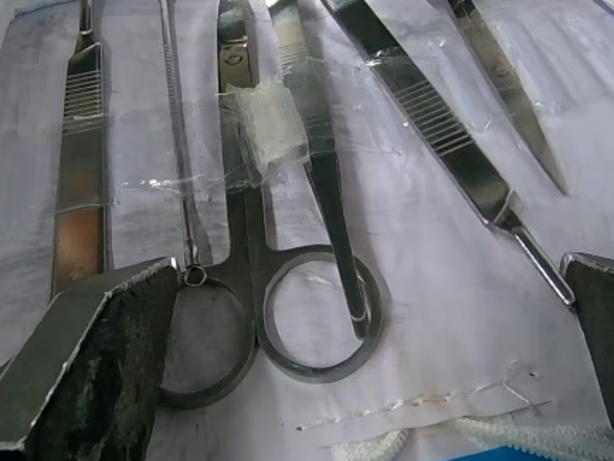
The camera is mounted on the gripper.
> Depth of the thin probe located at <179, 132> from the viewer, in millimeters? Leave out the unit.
127
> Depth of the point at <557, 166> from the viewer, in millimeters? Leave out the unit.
116
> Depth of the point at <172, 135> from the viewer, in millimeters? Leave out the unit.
127
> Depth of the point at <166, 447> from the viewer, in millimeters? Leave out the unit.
87
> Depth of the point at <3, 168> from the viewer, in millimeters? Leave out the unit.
123
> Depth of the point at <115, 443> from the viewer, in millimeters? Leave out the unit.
70
